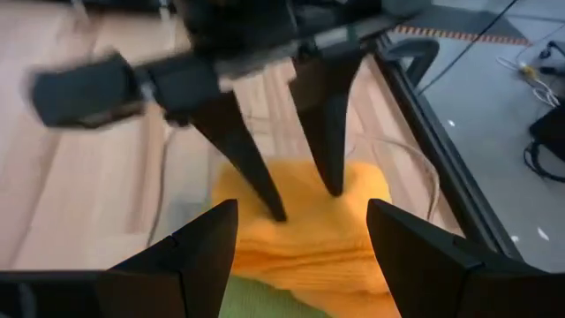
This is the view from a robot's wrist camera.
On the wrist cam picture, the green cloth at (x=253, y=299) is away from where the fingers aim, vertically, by 11.8 cm down.
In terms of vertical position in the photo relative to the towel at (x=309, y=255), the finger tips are further up.
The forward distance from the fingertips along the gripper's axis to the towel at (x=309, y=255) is 3.2 cm.
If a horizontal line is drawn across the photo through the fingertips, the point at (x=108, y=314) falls below it.
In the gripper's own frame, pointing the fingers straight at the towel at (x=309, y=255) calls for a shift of 0.5 cm right and 4.7 cm down.
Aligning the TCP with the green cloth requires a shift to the left.
